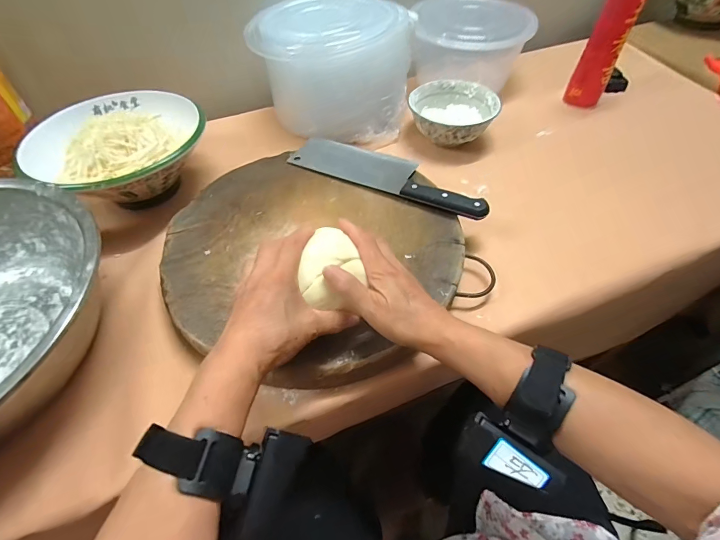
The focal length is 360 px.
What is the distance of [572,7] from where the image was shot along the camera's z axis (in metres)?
0.909

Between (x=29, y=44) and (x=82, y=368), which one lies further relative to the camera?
(x=29, y=44)

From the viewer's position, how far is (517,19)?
2.148 ft

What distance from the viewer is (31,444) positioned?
0.328m

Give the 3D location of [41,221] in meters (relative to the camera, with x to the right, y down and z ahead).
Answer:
(-0.386, -0.059, 0.439)

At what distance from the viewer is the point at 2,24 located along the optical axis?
0.563m

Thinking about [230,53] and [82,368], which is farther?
[230,53]

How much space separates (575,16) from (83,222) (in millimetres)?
1155

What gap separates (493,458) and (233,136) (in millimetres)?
610

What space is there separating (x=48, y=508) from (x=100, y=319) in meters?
0.175

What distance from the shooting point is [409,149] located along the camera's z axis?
617 millimetres

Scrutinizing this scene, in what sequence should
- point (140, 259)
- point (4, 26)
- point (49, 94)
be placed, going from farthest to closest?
point (49, 94) → point (4, 26) → point (140, 259)

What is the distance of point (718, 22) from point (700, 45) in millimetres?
57

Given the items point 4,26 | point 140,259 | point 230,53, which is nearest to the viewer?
point 140,259

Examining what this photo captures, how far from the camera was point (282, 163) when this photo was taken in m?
0.531

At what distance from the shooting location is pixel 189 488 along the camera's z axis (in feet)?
0.702

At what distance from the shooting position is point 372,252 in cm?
33.6

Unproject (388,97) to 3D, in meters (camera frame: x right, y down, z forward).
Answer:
(0.048, -0.293, 0.613)

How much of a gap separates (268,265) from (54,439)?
0.848 feet

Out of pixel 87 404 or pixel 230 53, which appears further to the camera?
pixel 230 53

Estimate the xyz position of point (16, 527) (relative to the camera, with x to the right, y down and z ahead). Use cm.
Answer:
(-29.7, 22.3, 31.3)

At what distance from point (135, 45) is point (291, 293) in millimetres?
797

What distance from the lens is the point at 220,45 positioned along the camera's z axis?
850mm
